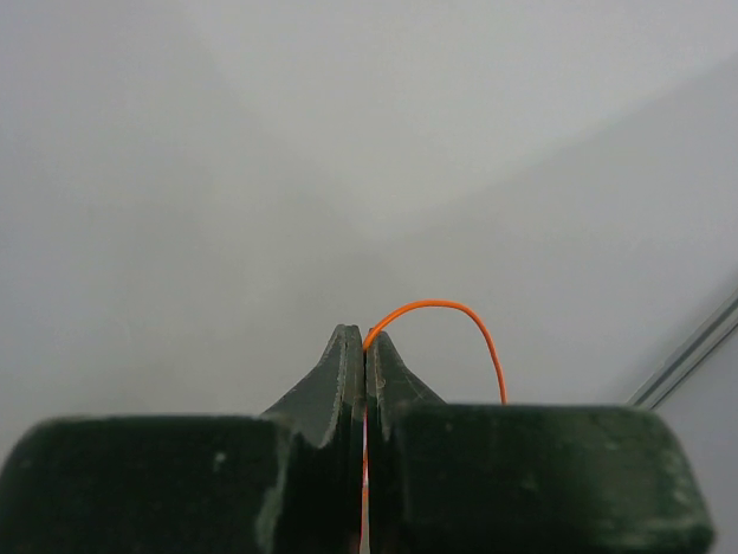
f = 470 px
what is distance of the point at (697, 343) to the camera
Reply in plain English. Depth: 690 mm.
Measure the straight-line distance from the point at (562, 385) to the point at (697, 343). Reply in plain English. That's roughly 211 mm.
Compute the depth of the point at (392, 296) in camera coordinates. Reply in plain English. About 509 mm from the camera.
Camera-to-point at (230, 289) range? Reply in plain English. About 455 mm.
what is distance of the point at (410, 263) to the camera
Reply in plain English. About 485 mm.
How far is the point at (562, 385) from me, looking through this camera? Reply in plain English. 705 mm from the camera.
